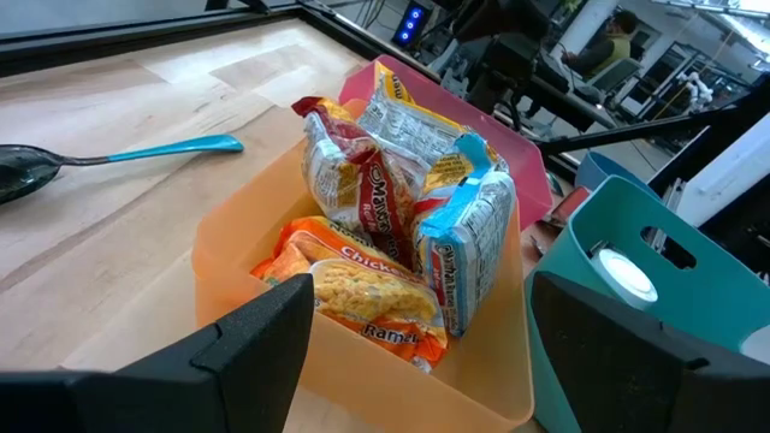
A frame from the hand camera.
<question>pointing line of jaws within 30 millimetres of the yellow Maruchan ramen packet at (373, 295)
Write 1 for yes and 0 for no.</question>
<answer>0</answer>
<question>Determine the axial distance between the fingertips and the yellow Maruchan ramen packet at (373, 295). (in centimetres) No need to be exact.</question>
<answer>9 centimetres.</answer>
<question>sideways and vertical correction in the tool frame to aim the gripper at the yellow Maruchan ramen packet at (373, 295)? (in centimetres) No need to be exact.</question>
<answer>Left 2 centimetres and down 6 centimetres.</answer>
